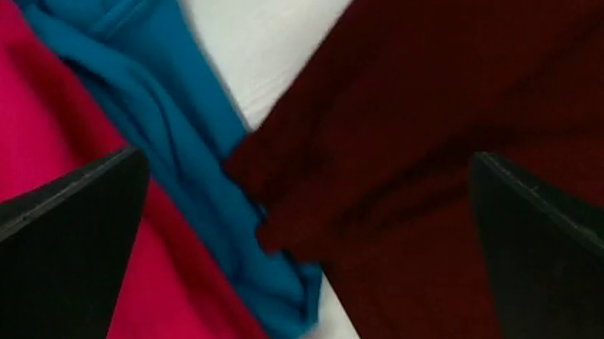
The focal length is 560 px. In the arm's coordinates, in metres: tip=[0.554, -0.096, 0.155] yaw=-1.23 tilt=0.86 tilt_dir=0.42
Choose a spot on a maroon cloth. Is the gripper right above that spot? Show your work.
Maroon cloth: at (580, 16)
Spot straight below the gripper: (337, 128)
Gap right in the image ≈ 0.109 m
Gap up in the image ≈ 0.052 m
Image right, in the arm's axes = (cos(yaw), sin(yaw)) = (cos(-1.23), sin(-1.23)) = (0.334, -0.942)
Image up, in the arm's axes = (-sin(yaw), cos(yaw)) = (0.942, 0.334)
Move = gap right * image right + gap up * image up = 0.109 * (0.334, -0.942) + 0.052 * (0.942, 0.334) = (0.085, -0.085) m
Goal = tip + move = (0.554, -0.096) + (0.085, -0.085) = (0.639, -0.181) m
Distance to move = sqrt(0.085^2 + (-0.085)^2) = 0.120 m
Lined up (within 0.02 m)? 0.120 >= 0.02, so no
